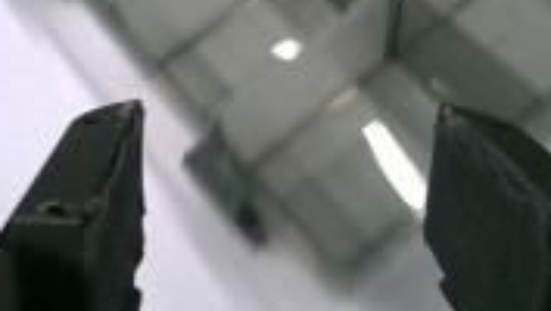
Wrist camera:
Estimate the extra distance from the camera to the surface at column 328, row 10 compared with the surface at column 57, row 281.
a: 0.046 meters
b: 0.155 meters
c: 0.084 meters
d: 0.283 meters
b

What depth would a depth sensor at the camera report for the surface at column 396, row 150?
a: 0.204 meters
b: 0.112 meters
a

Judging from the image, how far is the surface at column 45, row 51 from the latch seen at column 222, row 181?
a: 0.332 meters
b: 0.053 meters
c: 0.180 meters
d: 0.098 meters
d

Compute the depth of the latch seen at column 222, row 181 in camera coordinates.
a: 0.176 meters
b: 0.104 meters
a

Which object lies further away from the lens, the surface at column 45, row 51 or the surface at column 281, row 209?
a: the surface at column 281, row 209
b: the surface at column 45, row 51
b

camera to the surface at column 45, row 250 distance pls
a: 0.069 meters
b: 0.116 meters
a

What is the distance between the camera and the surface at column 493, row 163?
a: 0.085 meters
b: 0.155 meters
a

